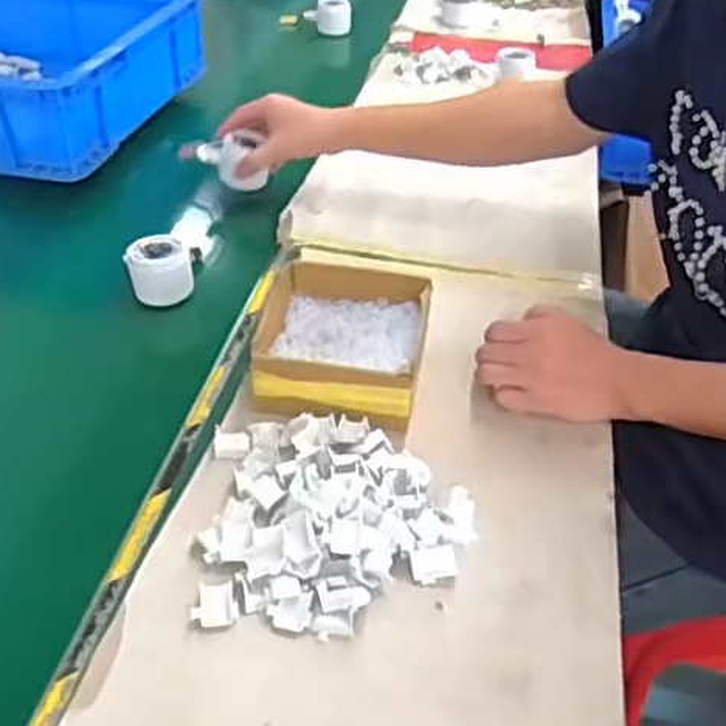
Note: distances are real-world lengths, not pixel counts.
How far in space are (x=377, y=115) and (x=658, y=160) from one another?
32.3 centimetres

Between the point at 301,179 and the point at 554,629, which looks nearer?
the point at 554,629

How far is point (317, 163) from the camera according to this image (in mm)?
1157

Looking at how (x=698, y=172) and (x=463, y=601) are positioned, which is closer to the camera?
(x=463, y=601)

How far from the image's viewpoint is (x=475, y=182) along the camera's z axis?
1.16 m

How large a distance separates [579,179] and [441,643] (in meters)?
0.75

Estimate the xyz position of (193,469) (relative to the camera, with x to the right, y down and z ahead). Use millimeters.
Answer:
(-131, 82, 706)

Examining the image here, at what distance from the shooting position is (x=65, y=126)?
103.6 centimetres

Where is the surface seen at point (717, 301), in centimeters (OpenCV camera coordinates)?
(31.8, -5.5, 80.4)

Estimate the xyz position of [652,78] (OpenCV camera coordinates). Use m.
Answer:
(0.283, -0.278, 0.879)

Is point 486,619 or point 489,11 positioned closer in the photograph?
point 486,619

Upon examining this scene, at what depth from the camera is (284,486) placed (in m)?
0.67

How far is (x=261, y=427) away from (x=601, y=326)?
370mm

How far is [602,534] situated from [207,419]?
1.088 ft

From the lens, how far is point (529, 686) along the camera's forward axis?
0.56 meters

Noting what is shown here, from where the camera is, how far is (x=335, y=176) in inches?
44.89

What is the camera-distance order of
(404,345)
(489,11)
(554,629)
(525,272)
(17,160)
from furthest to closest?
(489,11) → (17,160) → (525,272) → (404,345) → (554,629)

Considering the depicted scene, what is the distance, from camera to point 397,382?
28.65 inches

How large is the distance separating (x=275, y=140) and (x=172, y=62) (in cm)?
32.7

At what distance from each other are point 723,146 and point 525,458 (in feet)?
1.06

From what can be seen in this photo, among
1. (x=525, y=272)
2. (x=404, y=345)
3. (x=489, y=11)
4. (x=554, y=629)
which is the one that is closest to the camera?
(x=554, y=629)

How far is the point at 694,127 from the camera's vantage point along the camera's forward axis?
84.2 centimetres

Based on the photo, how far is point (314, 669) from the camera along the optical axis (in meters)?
0.57
